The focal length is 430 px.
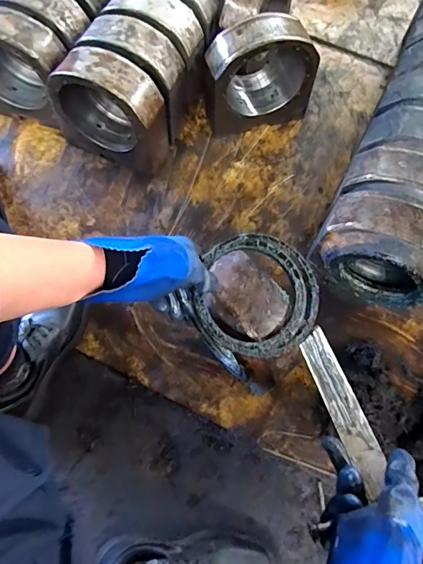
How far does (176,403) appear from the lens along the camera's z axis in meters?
0.789

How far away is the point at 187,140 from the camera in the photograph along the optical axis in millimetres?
998

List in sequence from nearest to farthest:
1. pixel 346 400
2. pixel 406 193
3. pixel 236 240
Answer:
pixel 346 400 < pixel 236 240 < pixel 406 193

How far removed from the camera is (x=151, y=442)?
2.528ft

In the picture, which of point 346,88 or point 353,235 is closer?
point 353,235

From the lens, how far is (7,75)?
935mm

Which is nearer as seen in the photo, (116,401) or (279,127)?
(116,401)

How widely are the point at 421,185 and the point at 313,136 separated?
0.378 meters

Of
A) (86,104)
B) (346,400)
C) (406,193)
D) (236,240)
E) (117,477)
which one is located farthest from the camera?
(86,104)

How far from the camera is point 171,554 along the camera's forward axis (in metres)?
0.632

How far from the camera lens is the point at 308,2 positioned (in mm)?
1149

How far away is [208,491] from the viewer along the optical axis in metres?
0.740

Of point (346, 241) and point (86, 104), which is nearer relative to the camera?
point (346, 241)

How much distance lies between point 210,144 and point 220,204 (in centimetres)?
17.9

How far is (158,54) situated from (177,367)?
1.971 feet

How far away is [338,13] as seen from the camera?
1.145m

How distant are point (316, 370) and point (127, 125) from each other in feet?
2.245

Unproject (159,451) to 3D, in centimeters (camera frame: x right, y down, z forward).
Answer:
(-9.1, 29.3, 76.5)

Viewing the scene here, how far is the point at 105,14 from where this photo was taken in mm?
837

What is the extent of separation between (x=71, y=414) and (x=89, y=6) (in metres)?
0.813

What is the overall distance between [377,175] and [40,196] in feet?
2.279

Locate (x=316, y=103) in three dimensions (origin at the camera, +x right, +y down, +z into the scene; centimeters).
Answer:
(25.5, -43.4, 102.6)

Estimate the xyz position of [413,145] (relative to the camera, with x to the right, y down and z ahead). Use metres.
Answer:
(0.337, -0.229, 0.715)
